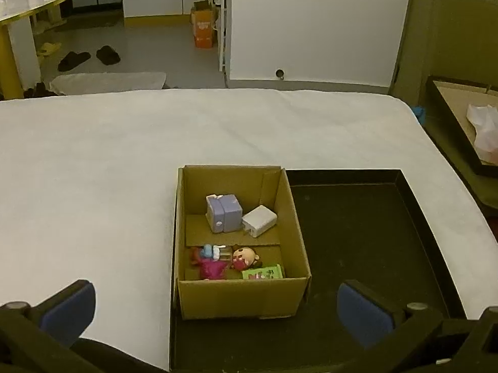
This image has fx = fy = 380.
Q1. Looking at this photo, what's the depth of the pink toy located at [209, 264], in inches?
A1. 18.7

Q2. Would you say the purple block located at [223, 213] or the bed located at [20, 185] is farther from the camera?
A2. bed

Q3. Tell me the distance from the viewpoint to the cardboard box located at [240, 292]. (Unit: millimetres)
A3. 404

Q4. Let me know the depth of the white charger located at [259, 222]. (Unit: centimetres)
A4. 54.9

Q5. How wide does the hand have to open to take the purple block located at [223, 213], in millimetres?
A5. 50

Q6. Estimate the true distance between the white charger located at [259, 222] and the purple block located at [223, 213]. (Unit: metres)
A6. 0.057

